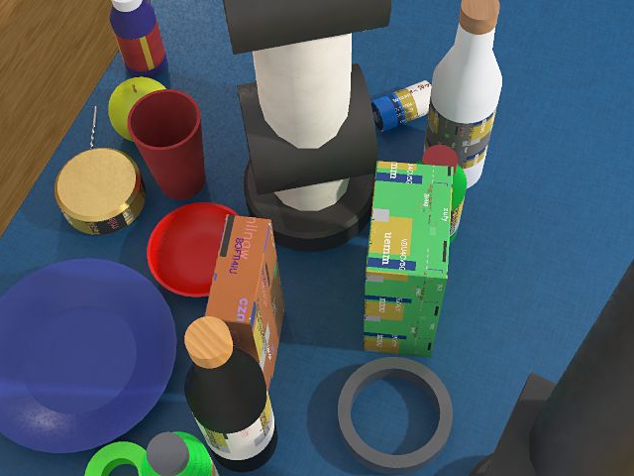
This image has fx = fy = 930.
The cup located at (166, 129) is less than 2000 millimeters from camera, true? Yep.
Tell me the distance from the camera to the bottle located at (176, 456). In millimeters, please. Around 673 millimeters.
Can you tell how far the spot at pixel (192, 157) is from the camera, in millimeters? Around 861 millimeters.
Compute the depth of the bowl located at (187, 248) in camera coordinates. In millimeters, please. Around 892 millimeters.
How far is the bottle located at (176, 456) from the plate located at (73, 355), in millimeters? Around 215 millimeters.
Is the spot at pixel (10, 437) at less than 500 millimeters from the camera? Nope.
